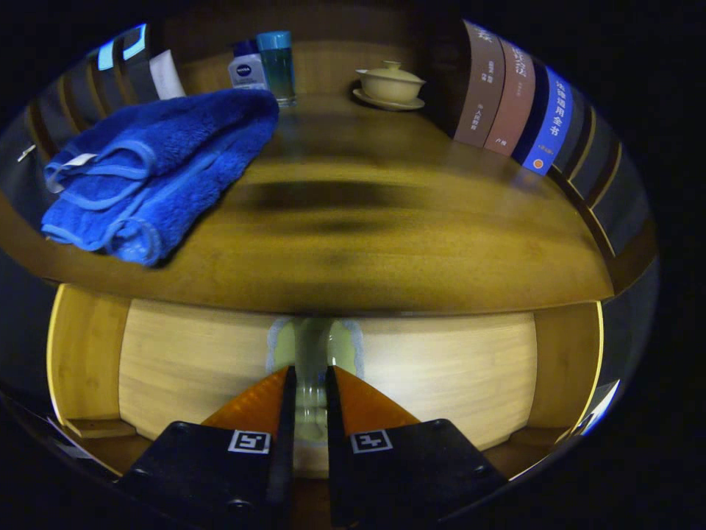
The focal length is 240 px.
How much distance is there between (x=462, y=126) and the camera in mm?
179

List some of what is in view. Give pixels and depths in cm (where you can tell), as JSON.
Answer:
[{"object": "saucer", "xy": [391, 106], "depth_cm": 21.4}, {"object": "small pale handle", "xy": [312, 335]}, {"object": "folded blue towel", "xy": [159, 170], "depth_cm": 8.5}, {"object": "white bottle", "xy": [246, 69]}, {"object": "teal-capped bottle", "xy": [279, 66]}, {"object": "countertop", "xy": [351, 251], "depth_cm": 11.4}]

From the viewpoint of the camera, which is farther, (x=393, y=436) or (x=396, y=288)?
(x=396, y=288)

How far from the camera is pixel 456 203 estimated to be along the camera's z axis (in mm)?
141

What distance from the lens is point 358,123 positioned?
7.55 inches

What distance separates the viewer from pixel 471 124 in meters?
0.17

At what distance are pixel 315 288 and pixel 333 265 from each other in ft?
0.05

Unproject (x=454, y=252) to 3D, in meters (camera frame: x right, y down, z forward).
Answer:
(0.054, -0.008, 0.120)

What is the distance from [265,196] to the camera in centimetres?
13.0

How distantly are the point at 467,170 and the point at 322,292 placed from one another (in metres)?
0.16

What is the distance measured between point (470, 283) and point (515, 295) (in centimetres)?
3.3

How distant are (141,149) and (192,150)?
0.108ft

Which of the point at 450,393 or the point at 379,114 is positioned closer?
the point at 450,393

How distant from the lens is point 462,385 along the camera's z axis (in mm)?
102

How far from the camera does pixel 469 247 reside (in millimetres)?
123

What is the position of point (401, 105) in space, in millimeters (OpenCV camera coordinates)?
(66, -206, 212)

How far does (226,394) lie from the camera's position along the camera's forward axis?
8.9cm

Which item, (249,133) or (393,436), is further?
(249,133)
